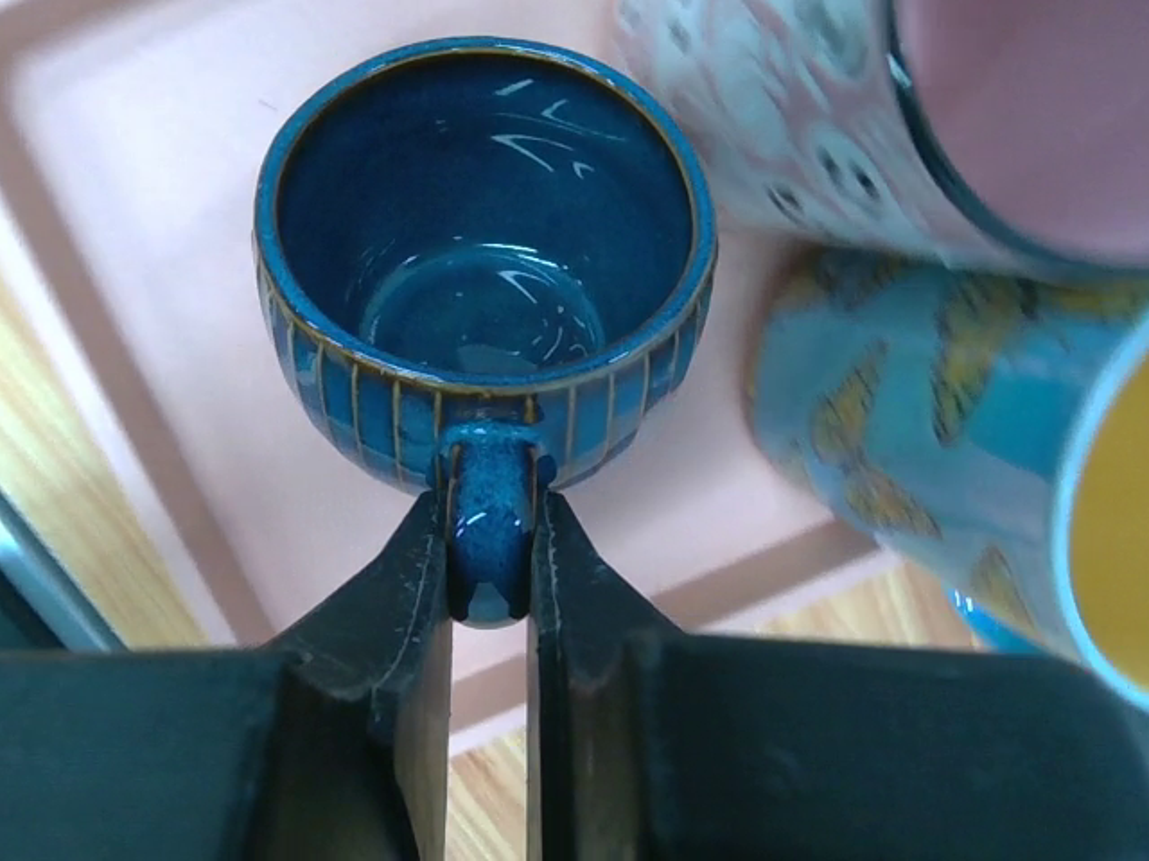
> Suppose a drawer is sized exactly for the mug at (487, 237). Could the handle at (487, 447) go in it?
yes
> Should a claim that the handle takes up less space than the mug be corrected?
no
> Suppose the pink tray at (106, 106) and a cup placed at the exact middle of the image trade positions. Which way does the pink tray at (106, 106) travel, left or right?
right
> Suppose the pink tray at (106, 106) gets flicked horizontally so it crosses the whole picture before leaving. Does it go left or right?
right
